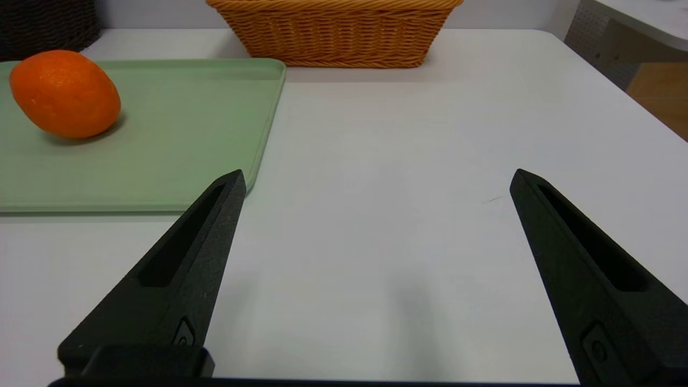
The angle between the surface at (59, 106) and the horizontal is 79°.
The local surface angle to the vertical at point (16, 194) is 90°.
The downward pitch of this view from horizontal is 43°.
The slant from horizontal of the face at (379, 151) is 0°.
